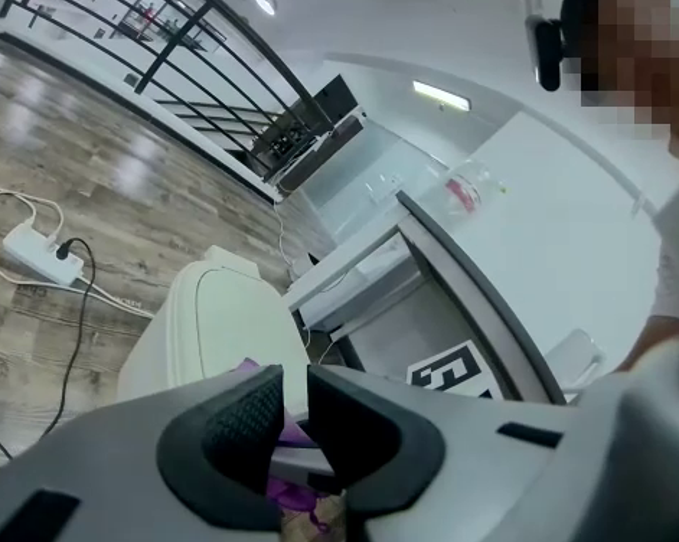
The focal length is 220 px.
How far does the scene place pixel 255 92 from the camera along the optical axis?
2.29 m

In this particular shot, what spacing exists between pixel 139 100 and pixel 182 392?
6.527 ft

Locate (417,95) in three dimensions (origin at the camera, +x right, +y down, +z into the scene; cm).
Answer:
(149.6, -300.0, 319.5)

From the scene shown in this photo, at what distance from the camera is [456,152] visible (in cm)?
327.7

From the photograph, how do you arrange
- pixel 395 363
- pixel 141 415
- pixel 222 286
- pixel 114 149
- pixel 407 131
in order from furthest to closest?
1. pixel 407 131
2. pixel 395 363
3. pixel 114 149
4. pixel 222 286
5. pixel 141 415

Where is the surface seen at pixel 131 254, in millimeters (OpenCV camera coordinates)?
(-662, -48, 510)

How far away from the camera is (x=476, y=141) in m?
2.88

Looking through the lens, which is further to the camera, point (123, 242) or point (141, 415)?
point (123, 242)

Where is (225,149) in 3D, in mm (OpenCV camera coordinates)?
(-1605, -1804, 2635)

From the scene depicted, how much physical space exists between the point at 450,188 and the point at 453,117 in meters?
3.03

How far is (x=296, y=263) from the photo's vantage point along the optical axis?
4.706 ft

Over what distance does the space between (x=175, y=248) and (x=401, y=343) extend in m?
1.24

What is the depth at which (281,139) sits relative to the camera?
9.221ft

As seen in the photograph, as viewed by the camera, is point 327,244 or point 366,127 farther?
point 366,127

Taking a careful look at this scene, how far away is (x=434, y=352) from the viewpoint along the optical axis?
3.762 feet

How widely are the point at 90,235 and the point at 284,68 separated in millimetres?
1804

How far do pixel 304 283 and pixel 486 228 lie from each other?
1020mm

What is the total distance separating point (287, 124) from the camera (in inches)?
107.20

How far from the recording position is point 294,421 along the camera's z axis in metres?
0.18

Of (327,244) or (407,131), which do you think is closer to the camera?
(327,244)

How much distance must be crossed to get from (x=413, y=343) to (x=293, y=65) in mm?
5283

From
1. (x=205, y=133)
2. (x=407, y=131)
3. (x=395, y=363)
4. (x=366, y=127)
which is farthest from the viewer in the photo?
(x=366, y=127)

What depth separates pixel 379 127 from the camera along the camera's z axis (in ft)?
14.03
